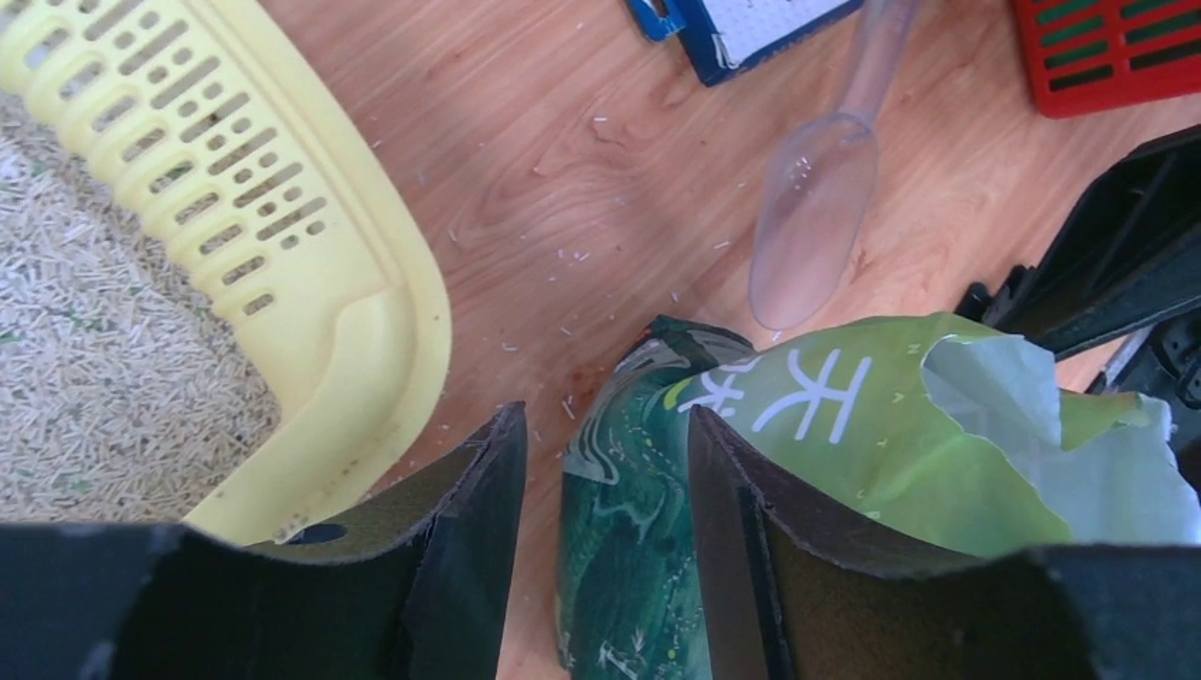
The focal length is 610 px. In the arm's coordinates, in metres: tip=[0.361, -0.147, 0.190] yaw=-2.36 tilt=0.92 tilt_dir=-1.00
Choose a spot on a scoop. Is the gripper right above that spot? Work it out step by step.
Scoop: at (823, 162)
Where the gripper would land: (514, 378)
Gap right in the image: about 0.185 m
Gap up in the image: about 0.132 m
Image right, in the arm's axes = (cos(yaw), sin(yaw)) = (cos(-2.36), sin(-2.36)) = (-0.710, -0.704)
Image up, in the arm's axes = (-sin(yaw), cos(yaw)) = (0.704, -0.710)
Move = gap right * image right + gap up * image up = 0.185 * (-0.710, -0.704) + 0.132 * (0.704, -0.710) = (-0.038, -0.224) m
New position = tip + move = (0.361, -0.147) + (-0.038, -0.224) = (0.323, -0.371) m
Distance to move = sqrt((-0.038)^2 + (-0.224)^2) = 0.227 m
Lined up (within 0.02 m)? 0.227 >= 0.02, so no
